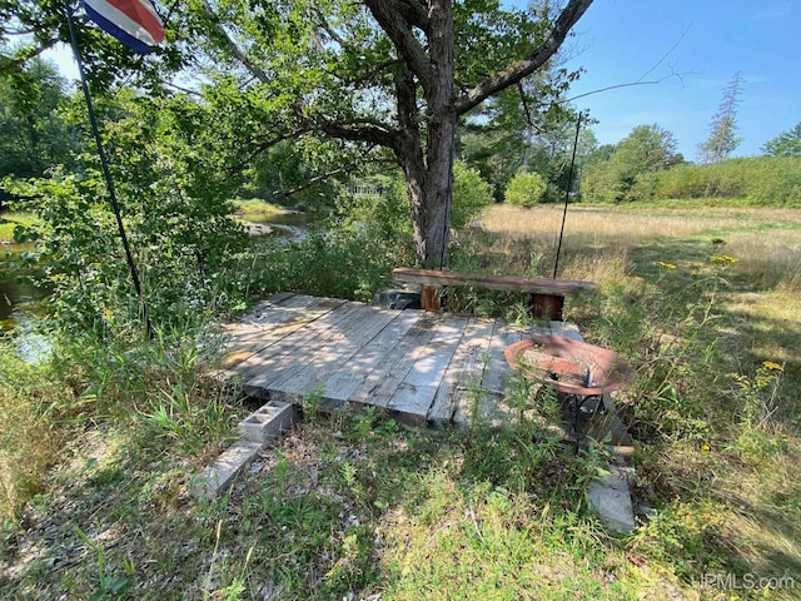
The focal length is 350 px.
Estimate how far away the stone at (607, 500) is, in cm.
166.5
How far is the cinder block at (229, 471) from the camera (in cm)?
178.5
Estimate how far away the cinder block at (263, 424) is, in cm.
211.1
